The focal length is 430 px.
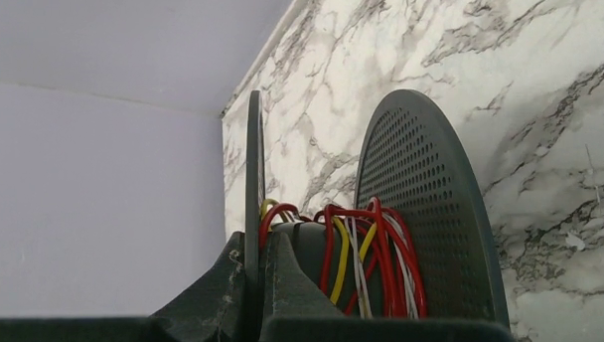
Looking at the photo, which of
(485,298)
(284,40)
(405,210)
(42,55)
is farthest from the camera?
(42,55)

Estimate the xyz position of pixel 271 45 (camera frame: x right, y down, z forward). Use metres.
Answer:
(-0.039, -0.157, 0.543)

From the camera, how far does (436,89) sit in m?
0.288

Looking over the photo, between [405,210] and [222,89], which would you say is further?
[222,89]

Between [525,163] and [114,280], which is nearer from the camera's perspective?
[525,163]

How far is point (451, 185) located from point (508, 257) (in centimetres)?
12.2

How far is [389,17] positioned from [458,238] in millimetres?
254

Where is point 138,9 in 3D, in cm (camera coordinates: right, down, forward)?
(-18.9, -18.6, 49.1)

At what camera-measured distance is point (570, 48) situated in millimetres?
215

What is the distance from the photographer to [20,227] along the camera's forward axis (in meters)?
0.527

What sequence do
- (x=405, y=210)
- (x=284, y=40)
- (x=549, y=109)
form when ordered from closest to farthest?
(x=405, y=210), (x=549, y=109), (x=284, y=40)

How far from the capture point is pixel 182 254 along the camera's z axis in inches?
24.16

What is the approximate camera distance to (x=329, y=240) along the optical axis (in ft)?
0.557

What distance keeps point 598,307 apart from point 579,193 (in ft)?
0.168

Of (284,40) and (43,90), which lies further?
(43,90)

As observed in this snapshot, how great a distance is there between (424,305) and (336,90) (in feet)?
0.902

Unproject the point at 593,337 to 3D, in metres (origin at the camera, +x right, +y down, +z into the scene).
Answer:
(0.128, 0.073, 0.191)

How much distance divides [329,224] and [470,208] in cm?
6.4

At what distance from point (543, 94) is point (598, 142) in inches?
1.48

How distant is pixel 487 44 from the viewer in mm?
258

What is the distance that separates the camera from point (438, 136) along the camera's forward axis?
14.4cm

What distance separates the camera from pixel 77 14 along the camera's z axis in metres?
0.487

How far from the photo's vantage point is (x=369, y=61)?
0.356m
